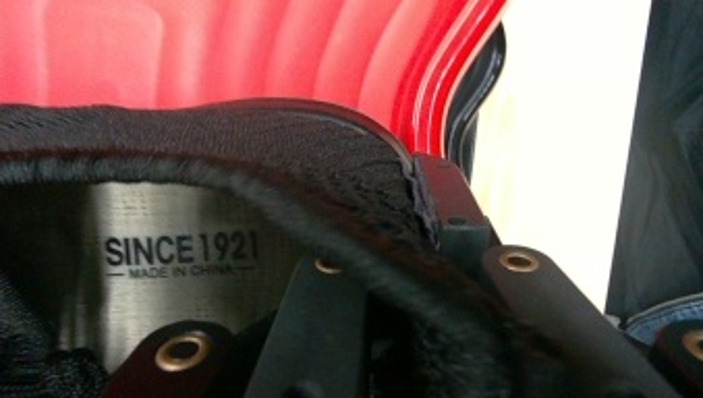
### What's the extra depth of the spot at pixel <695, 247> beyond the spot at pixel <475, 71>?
4.6 in

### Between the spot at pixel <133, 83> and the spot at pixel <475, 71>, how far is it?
11.1 in

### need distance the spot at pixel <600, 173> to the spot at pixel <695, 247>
6.3 in

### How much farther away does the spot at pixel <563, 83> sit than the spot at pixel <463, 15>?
10.9 in

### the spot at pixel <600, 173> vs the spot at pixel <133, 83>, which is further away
The spot at pixel <600, 173>

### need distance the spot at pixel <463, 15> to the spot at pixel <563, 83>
12.9 in

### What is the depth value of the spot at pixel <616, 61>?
17.0 in

